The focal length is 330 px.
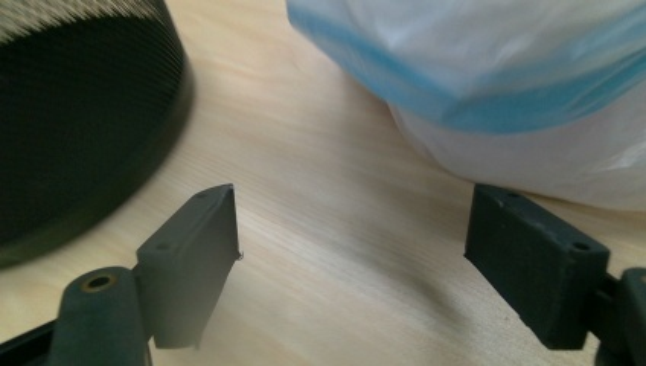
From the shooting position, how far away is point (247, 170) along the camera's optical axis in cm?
18.9

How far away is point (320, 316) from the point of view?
144 mm

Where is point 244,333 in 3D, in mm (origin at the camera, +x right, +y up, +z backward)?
(-34, -65, -143)

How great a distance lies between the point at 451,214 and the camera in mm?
160

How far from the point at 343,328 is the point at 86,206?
14.6 cm

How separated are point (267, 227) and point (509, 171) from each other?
11.7 cm

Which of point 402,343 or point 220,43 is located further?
point 220,43

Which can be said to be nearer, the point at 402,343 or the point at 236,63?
the point at 402,343

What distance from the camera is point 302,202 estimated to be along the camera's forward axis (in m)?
0.175

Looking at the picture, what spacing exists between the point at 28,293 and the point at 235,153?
0.124 meters

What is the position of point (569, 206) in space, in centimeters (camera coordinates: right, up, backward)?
(11.4, -1.1, -15.1)

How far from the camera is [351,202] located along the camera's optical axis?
172 millimetres

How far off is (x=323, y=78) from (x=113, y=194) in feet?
0.464

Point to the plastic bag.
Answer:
[488, 84]

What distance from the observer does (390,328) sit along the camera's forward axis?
13.8 centimetres

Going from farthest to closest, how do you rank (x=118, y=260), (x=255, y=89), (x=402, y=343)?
(x=255, y=89) → (x=118, y=260) → (x=402, y=343)

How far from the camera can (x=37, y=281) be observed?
0.549 feet

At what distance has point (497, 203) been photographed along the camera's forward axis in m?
0.085

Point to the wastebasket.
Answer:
[84,121]
